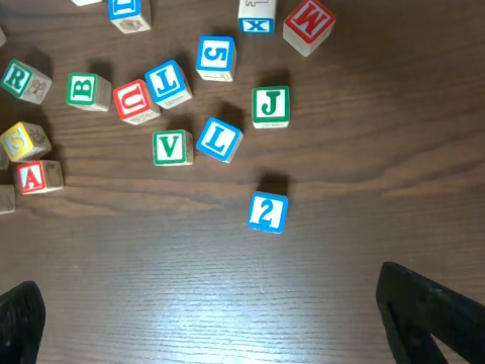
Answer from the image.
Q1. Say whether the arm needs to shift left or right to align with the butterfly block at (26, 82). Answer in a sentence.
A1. For alignment with the butterfly block at (26, 82), the direction of travel is left.

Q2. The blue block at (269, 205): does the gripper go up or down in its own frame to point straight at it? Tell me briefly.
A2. Go down.

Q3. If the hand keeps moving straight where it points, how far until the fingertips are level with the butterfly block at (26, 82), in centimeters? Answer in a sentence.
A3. The approach-axis offset between the TCP and the butterfly block at (26, 82) is 25.8 cm.

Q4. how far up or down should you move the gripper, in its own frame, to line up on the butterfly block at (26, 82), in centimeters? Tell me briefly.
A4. It's 2.6 cm up.

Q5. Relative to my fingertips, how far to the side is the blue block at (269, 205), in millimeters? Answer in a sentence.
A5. The lateral offset of the blue block at (269, 205) from the gripper fingertips is 56 mm to the right.

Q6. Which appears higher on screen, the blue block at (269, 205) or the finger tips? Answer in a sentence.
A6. In the picture, the blue block at (269, 205) appears higher than the finger tips.

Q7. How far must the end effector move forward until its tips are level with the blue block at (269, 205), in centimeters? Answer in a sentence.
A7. In the pointing direction, the distance still to close between the jaws and the blue block at (269, 205) is 16.7 cm.

